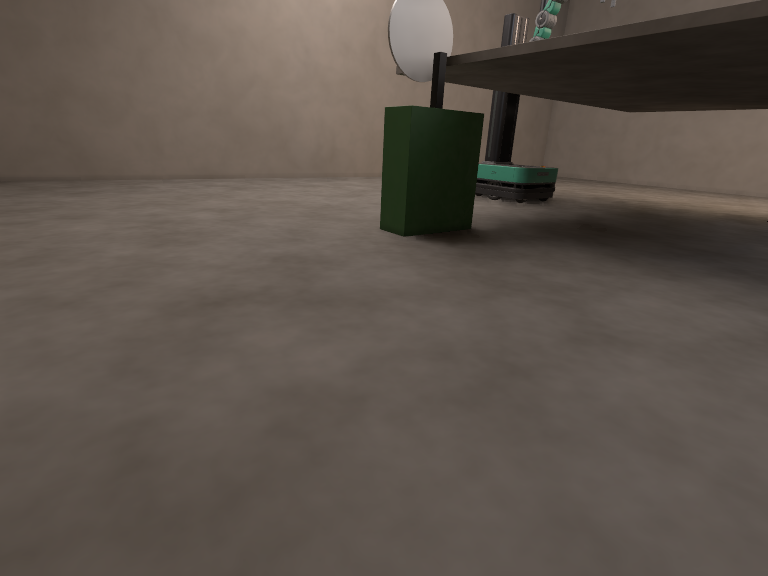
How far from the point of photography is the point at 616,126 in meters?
5.53

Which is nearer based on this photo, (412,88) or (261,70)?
(261,70)

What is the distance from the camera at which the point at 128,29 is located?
3.08 meters

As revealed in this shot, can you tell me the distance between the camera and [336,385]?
2.245 feet

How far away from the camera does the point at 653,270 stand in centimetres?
144.9

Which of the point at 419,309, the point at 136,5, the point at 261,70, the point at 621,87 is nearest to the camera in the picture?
the point at 419,309

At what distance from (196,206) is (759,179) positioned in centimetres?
555.9

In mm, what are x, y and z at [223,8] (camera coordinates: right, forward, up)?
(-1311, 3393, 2284)

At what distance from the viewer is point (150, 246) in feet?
4.77

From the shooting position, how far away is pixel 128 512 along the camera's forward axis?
440 mm

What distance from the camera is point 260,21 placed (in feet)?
11.74

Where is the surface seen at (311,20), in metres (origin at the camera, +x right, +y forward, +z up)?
(-0.667, 3.823, 2.463)

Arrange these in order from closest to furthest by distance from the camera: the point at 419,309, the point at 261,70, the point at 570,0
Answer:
1. the point at 419,309
2. the point at 261,70
3. the point at 570,0

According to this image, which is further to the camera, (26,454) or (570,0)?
(570,0)

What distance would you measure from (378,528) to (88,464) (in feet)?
1.18

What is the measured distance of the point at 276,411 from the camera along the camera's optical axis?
0.61 m

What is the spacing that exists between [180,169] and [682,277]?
362.6 centimetres

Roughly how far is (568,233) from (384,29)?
3400mm

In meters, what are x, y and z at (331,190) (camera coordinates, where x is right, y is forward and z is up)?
(-0.415, 3.285, 0.771)

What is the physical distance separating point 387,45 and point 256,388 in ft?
14.97

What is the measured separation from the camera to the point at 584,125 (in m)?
5.86

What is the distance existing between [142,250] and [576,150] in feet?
20.14

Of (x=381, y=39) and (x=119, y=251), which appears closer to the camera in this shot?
(x=119, y=251)
